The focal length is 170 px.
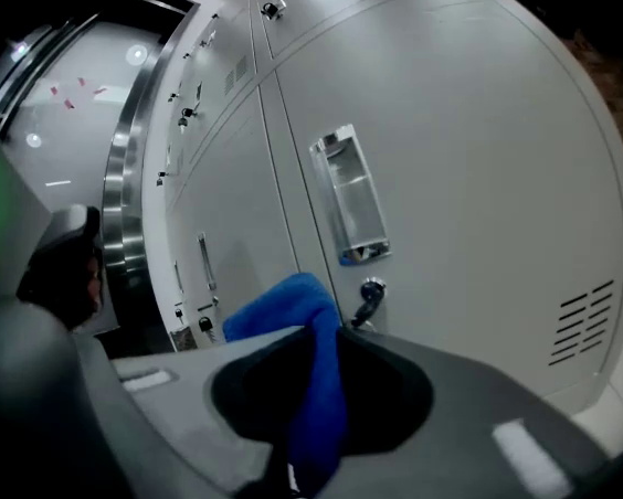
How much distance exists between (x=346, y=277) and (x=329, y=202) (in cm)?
6.2

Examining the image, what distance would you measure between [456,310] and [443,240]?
0.050 meters

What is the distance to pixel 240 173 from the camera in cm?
19.7

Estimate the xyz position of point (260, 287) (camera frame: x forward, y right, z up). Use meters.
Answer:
(0.199, -0.063, -0.046)

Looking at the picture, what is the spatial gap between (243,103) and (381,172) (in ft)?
0.754

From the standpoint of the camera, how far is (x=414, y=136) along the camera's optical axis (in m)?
0.087

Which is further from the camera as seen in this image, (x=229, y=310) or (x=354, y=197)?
(x=229, y=310)

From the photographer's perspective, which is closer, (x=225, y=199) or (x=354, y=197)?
(x=354, y=197)

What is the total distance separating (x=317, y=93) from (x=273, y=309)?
0.192 meters

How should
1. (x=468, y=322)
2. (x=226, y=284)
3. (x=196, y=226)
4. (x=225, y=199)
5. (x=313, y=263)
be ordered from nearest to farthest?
(x=468, y=322) → (x=313, y=263) → (x=225, y=199) → (x=226, y=284) → (x=196, y=226)

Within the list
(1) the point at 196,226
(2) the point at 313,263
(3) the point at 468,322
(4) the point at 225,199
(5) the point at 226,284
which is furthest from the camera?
(1) the point at 196,226

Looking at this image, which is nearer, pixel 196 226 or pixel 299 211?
pixel 299 211

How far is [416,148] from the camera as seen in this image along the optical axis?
8.7cm

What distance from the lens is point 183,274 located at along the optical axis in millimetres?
411

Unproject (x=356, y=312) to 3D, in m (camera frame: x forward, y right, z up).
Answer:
(0.129, 0.036, -0.053)

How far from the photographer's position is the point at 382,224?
0.109 metres

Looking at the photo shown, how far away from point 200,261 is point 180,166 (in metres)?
0.285

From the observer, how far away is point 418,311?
0.333 feet

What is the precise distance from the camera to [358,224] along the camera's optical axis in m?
0.120

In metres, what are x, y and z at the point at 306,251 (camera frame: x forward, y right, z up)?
(0.150, -0.005, -0.002)

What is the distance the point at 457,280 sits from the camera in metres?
0.084

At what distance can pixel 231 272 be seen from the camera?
0.776 ft

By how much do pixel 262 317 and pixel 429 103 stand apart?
19.5 cm
